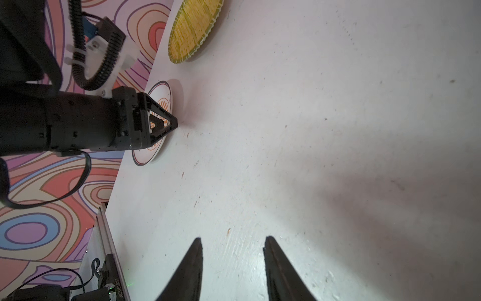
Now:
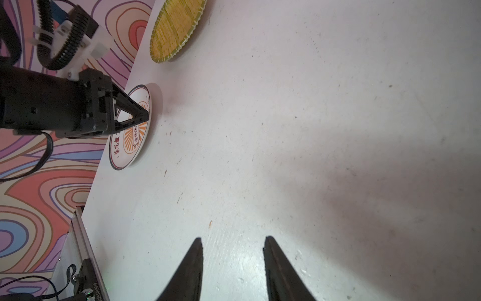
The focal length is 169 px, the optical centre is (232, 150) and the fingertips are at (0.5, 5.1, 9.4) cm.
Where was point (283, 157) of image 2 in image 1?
[310, 164]
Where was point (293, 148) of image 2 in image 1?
[323, 155]
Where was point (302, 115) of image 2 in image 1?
[334, 117]
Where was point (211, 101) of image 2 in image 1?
[230, 102]
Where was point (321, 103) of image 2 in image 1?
[358, 102]
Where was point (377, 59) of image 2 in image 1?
[433, 49]
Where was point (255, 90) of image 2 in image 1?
[278, 89]
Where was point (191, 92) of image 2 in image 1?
[209, 92]
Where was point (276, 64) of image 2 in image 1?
[302, 60]
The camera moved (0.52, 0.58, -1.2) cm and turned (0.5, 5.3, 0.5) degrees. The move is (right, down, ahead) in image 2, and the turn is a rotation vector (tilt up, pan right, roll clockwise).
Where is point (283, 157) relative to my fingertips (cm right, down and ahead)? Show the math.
Same point in image 1: (310, 164)
Lens distortion: small
Corrected for the turn = (310, 164) rotated by (-0.5, -5.3, -0.5) degrees = (292, 164)
Parallax in x = 292 - 283 = 9 px, too small to triangulate
Depth ≈ 16.7 cm
Right of the camera = (x - centre x) × depth / focal length = (283 - 232) × 16.7 / 169 = 5.0 cm
Down from the camera = (y - centre y) × depth / focal length = (157 - 150) × 16.7 / 169 = 0.7 cm
From the fingertips = (right, down, depth) - fingertips = (5.0, 0.7, 16.7) - (0.5, 5.1, 9.4) = (4.5, -4.4, 7.3) cm
If I closed now, would that point be between the fingertips? no
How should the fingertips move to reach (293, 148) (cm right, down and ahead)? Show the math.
Same point in image 1: (323, 155)
Lens distortion: small
Corrected for the turn = (323, 155) rotated by (-0.5, -5.3, -0.5) degrees = (304, 156)
Parallax in x = 304 - 293 = 11 px
Pixels from centre = 304 - 232 = 72 px
Depth = (focal length × move right - pixels from centre × move ahead) / parallax = (169 × 0.52 - 72 × (-1.2)) / 11 = (87.88 - (-86.4)) / 11 = 174.28 / 11 = 15.8 cm
Right of the camera = (x - centre x) × depth / focal length = (293 - 232) × 15.8 / 169 = 5.7 cm
Down from the camera = (y - centre y) × depth / focal length = (148 - 150) × 15.8 / 169 = -0.2 cm
From the fingertips = (right, down, depth) - fingertips = (5.7, -0.2, 15.8) - (0.5, 5.1, 9.4) = (5.2, -5.3, 6.4) cm
If I closed now, would that point be between the fingertips? no
